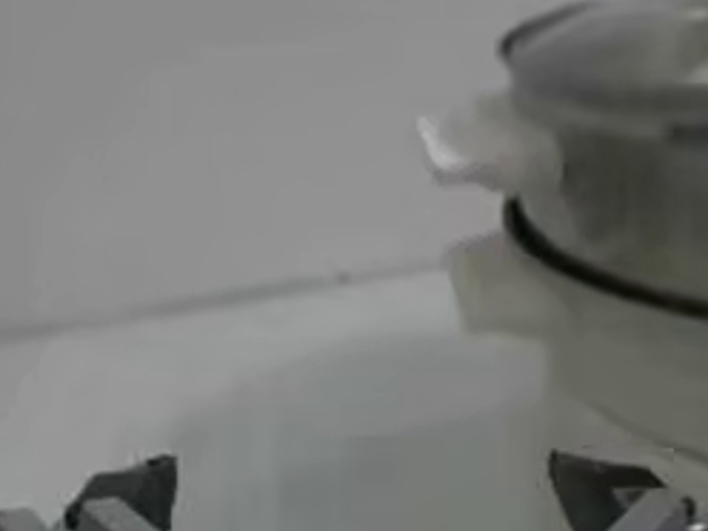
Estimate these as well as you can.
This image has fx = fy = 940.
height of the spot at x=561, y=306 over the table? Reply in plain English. It's 13.5 cm up.
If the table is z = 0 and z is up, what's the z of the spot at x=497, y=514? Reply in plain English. It's 0.0 cm up.
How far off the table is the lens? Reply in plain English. It's 28.4 cm up.
